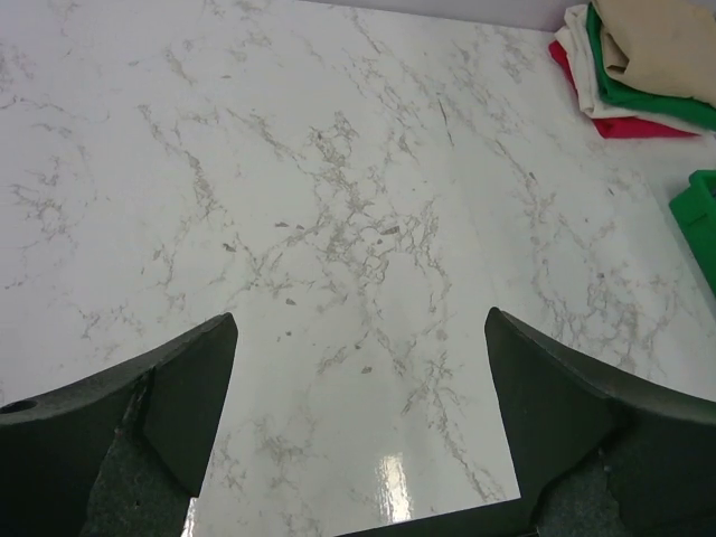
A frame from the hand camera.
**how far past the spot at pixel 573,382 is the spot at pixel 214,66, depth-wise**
Around 0.475 m deeper.

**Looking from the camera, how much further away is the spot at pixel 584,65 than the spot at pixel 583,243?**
Approximately 0.095 m.

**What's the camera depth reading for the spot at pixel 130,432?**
About 0.083 m.

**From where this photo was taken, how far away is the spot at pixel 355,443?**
About 0.407 m.

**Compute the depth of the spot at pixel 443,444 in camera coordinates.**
Approximately 0.425 m.

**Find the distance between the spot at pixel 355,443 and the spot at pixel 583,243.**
approx 0.396 m

